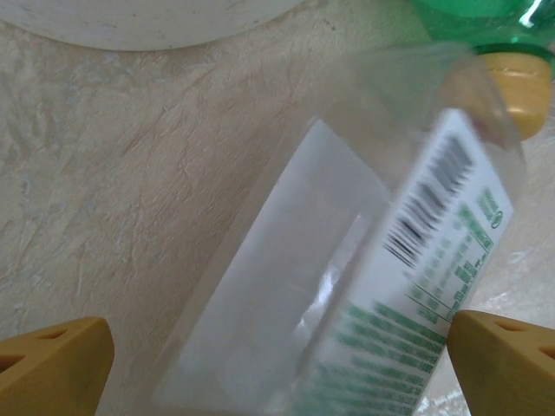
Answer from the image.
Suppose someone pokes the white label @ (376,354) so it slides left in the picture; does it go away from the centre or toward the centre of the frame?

toward the centre

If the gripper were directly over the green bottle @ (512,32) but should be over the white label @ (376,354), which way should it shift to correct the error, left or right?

left

